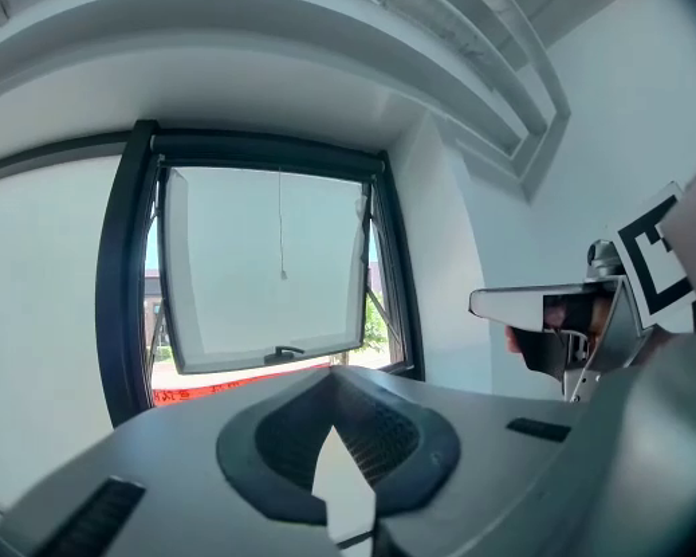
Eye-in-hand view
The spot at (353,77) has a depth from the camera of 423 mm.
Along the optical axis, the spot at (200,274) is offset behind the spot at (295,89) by 189 mm.
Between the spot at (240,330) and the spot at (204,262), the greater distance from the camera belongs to the spot at (240,330).
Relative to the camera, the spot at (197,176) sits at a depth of 552 mm.
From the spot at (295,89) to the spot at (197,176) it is 447 mm.
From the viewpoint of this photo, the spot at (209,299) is 658 mm away.
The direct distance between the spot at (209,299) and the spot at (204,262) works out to 142 mm.
